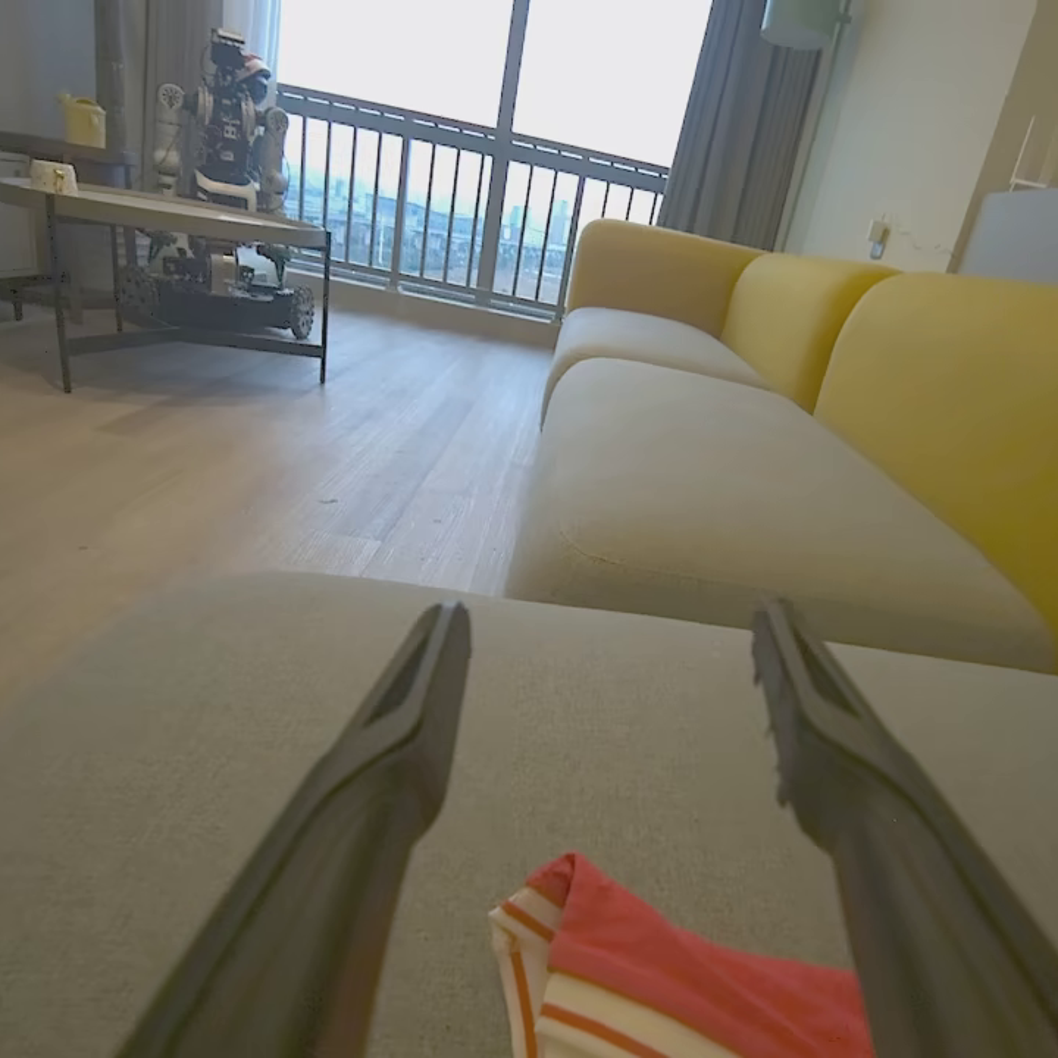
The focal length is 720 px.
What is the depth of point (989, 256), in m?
1.672
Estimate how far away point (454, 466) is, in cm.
184.3
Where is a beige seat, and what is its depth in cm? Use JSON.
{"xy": [706, 504], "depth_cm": 79.2}
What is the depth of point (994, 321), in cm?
106.7
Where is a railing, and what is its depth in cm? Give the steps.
Pixel: (400, 196)
Edges: (439, 294), (474, 125)
Apparent span = √((474 - 439)² + (294 - 125)²) = 173 px
Physical span ≈ 83.0 cm
Distance = focal length · physical span / apparent span = 720 · 83.0 / 173 = 345.4 cm
